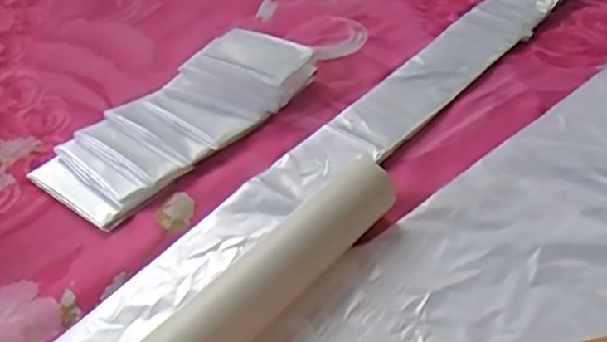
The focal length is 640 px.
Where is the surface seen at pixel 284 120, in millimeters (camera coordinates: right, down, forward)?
(-15, -40, 507)

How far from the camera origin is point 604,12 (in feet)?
2.008

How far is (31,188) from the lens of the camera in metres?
0.449

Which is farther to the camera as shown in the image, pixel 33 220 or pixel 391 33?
pixel 391 33

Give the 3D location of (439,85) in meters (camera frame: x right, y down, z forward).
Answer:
(0.110, -0.069, 0.520)

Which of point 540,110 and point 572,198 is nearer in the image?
point 572,198

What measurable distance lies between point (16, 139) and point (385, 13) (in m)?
0.342

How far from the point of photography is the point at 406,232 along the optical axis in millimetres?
412

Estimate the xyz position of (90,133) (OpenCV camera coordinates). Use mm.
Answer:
(-156, -28, 471)

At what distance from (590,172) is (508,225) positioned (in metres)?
0.081

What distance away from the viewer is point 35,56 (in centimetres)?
56.3

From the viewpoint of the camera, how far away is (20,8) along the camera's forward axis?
621 millimetres

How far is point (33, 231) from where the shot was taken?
0.423m

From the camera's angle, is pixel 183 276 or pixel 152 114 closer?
pixel 183 276

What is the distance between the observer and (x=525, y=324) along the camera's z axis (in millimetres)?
362

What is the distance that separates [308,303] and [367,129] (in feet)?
0.523

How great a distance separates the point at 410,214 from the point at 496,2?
0.282 metres

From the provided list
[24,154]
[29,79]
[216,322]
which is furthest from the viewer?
[29,79]

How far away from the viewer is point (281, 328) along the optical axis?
0.362 metres

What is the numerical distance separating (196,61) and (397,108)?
0.164 meters

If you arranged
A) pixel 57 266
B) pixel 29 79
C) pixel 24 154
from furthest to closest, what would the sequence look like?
pixel 29 79 > pixel 24 154 > pixel 57 266

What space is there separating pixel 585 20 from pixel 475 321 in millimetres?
361

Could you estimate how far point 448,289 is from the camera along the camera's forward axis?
382 millimetres
